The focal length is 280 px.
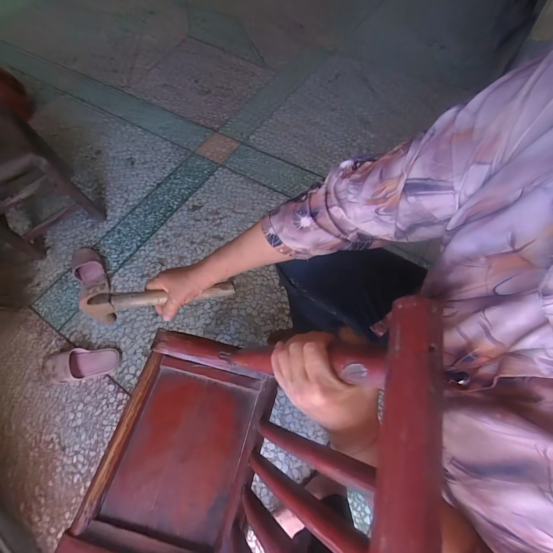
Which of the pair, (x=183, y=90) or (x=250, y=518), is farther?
(x=183, y=90)

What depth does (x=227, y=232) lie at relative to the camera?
101.5cm

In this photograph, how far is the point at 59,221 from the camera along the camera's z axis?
1.04m

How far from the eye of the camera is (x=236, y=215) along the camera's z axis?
1044mm

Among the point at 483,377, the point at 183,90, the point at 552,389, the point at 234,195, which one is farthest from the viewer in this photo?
the point at 183,90

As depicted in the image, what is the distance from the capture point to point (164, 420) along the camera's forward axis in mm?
480

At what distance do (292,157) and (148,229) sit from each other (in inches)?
24.99

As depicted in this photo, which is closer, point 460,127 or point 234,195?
point 460,127

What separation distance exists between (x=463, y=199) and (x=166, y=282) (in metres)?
0.40

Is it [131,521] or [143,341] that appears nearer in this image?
[131,521]

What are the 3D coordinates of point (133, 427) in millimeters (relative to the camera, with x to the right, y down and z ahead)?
(-240, 252, 468)

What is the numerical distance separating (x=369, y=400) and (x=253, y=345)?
578mm

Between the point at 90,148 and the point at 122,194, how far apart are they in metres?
0.33

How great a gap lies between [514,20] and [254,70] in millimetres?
1067

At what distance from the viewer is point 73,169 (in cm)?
118.9

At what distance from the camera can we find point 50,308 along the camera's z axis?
911 mm

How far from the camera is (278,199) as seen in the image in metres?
1.07

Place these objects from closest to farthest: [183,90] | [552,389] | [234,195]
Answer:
[552,389] → [234,195] → [183,90]

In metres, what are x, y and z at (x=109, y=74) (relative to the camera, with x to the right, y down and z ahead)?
(-0.865, -1.044, 1.448)

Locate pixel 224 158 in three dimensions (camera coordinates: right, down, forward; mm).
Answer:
(-216, -494, 1174)

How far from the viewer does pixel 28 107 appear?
4.201ft

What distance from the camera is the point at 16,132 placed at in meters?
0.88

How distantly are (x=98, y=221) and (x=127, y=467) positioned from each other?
35.79 inches
